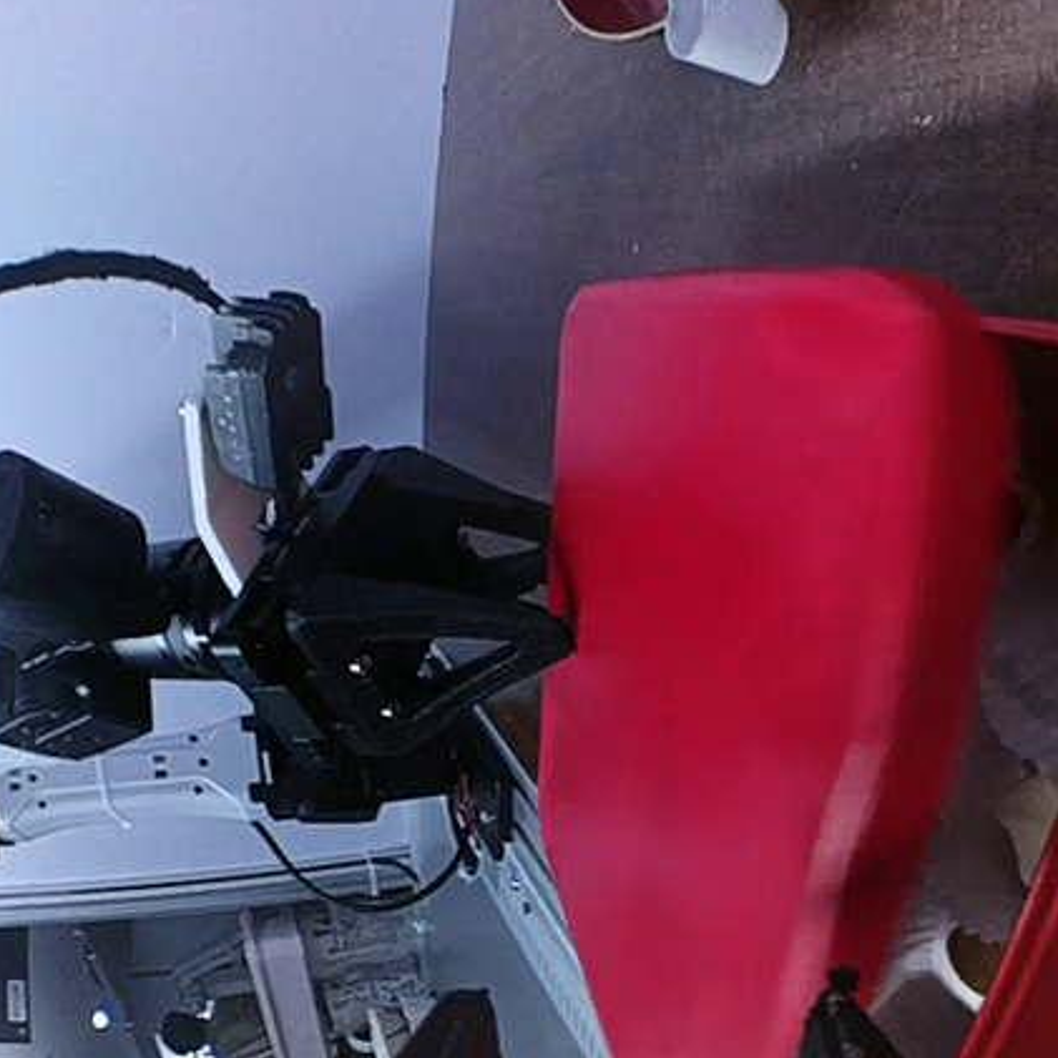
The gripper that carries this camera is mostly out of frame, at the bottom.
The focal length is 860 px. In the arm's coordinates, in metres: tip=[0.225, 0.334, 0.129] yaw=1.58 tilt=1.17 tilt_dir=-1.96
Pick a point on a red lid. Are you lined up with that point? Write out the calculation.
Red lid: pixel (782, 441)
Spot straight below the gripper: (1003, 909)
Gap right in the image ≈ -0.033 m
Gap up in the image ≈ 0.073 m
Image right, in the arm's axes = (cos(yaw), sin(yaw)) = (cos(1.58), sin(1.58)) = (-0.009, 1.000)
Image up, in the arm's axes = (-sin(yaw), cos(yaw)) = (-1.000, -0.009)
Move = gap right × image right + gap up × image up = -0.033 × (-0.009, 1.000) + 0.073 × (-1.000, -0.009) = (-0.073, -0.034) m
Goal = tip + move = (0.225, 0.334) + (-0.073, -0.034) = (0.152, 0.300) m
Distance to move = √((-0.073)² + (-0.034)²) = 0.081 m
Lined up (within 0.02 m)? 0.081 ≥ 0.02, so no
